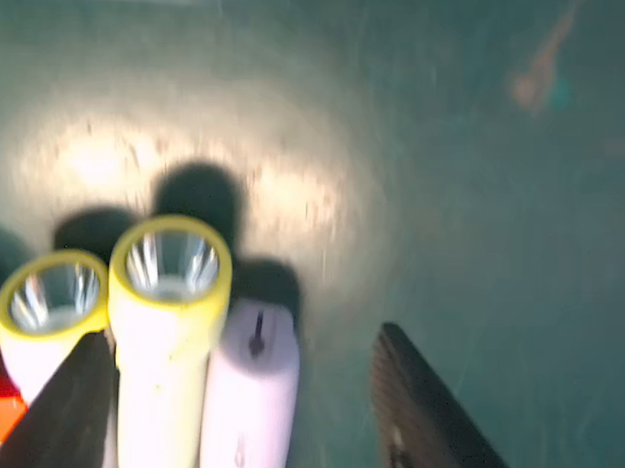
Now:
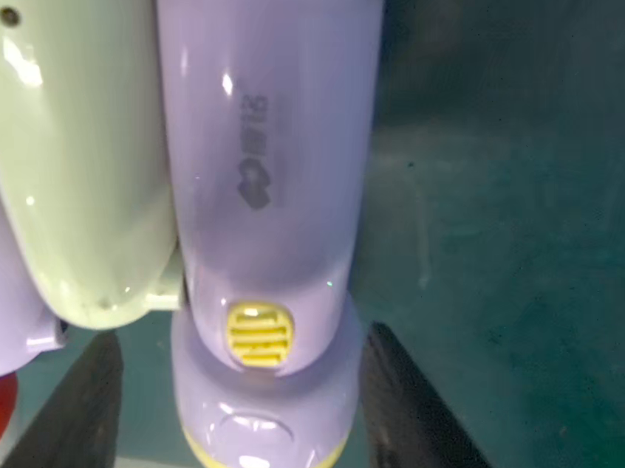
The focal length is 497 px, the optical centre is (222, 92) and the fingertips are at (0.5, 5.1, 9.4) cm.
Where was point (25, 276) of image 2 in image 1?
out of view
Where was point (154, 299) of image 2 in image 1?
out of view
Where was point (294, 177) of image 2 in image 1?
[255, 462]
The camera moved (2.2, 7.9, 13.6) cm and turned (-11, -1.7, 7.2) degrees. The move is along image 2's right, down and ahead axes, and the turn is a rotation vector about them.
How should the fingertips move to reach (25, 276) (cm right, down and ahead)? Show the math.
In image 1: out of view, so can't triangulate
Estimated depth ≈ 12.0 cm
Right of the camera ≈ -4.8 cm
Down from the camera ≈ 4.1 cm
Offset = (right, down, depth) - fingertips = (-4.8, 4.1, 12.0) - (0.5, 5.1, 9.4) = (-5.3, -1.0, 2.6) cm
Between the fingers? no
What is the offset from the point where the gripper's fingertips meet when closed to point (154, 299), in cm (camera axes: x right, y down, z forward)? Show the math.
In image 1: out of view, so can't triangulate
Estimated depth ≈ 10.0 cm
Right of the camera ≈ -1.4 cm
Down from the camera ≈ 3.9 cm
Offset = (right, down, depth) - fingertips = (-1.4, 3.9, 10.0) - (0.5, 5.1, 9.4) = (-1.9, -1.2, 0.6) cm
Between the fingers? maybe
